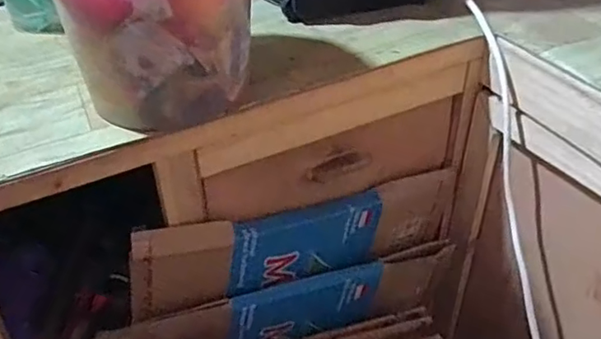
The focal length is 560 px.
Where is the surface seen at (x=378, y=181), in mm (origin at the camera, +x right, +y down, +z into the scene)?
(116, 15, 889)

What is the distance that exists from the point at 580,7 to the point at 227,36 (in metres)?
0.56

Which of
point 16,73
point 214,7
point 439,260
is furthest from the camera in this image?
point 439,260

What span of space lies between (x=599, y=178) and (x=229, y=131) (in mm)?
467

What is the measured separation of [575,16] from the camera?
85.6 centimetres

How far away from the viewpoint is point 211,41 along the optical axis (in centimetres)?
62.1

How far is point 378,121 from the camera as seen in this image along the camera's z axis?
32.40 inches

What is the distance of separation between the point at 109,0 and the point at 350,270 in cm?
57.2

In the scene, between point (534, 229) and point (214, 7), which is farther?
point (534, 229)

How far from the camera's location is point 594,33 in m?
0.82

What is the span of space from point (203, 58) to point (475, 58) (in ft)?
1.42

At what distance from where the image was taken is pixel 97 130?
0.66m

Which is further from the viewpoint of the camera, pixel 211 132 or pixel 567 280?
pixel 567 280

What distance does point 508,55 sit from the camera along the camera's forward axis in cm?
80.3

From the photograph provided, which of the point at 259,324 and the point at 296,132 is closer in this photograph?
the point at 296,132

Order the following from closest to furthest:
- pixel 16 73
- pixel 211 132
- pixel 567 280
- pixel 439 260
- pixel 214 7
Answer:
1. pixel 214 7
2. pixel 211 132
3. pixel 16 73
4. pixel 567 280
5. pixel 439 260

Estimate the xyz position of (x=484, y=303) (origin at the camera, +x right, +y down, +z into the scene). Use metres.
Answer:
(0.302, 0.220, 1.012)

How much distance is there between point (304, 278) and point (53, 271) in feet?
1.27

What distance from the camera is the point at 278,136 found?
0.75 meters

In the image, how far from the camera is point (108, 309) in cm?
83.0

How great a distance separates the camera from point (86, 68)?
2.123ft

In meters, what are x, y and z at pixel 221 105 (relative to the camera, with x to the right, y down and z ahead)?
(-0.098, -0.077, 0.671)

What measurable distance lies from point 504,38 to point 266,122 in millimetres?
364
